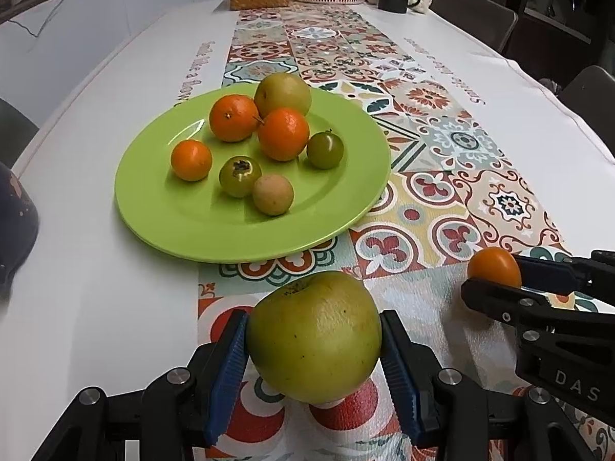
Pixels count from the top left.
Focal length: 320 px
Pulling the green plate at (190, 220) to centre it in the picture: is the trailing edge its left or right side? left
Is there more horizontal room between the green plate at (190, 220) and the left edge of the photo than between it and the right edge? no
